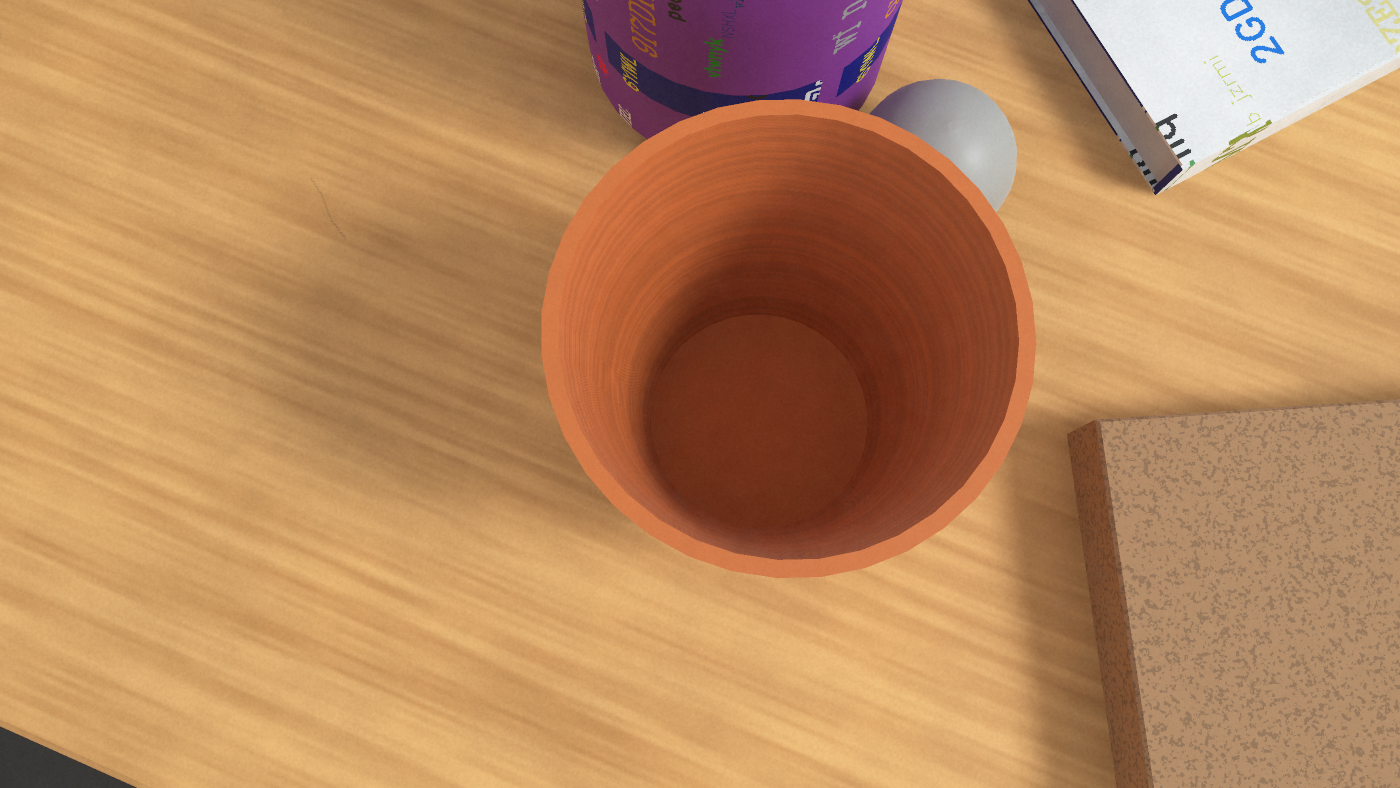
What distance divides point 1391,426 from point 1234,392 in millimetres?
36

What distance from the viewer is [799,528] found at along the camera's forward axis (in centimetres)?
25.0

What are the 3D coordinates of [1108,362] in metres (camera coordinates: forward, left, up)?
(0.283, -0.105, 0.008)

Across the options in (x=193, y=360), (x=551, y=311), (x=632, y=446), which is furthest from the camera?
(x=193, y=360)

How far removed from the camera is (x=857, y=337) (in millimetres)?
266

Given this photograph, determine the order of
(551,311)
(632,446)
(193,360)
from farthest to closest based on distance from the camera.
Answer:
1. (193,360)
2. (632,446)
3. (551,311)

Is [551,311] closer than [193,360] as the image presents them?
Yes

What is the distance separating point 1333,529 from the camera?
0.253 metres

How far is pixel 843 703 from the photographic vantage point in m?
0.265

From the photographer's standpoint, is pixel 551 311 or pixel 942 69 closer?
pixel 551 311

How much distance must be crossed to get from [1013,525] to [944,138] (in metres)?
0.097

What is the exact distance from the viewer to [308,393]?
280 mm

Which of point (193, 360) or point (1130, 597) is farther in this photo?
point (193, 360)

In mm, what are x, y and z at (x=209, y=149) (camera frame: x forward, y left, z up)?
(294, 131, 65)

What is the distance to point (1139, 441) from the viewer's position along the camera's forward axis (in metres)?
0.257

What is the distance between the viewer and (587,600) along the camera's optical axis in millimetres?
270

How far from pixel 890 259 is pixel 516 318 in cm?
10.3

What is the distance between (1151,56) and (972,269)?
0.119 meters

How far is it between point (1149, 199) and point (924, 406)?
0.107 meters

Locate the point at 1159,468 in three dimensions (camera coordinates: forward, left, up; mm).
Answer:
(256, -107, -17)

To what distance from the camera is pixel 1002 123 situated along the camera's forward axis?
0.259 metres

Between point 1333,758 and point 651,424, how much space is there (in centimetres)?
17.2

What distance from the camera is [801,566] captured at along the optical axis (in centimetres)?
18.3
